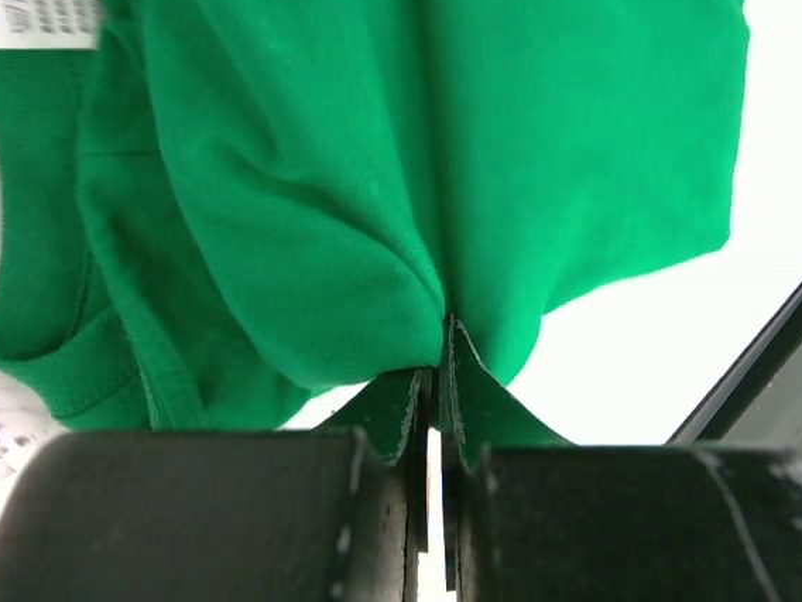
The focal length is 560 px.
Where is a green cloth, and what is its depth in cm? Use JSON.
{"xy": [332, 136], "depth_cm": 11.1}
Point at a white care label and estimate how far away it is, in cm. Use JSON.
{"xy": [41, 2], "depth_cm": 11.5}
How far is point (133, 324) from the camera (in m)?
0.13
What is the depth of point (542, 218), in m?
0.15
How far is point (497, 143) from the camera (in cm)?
14.0
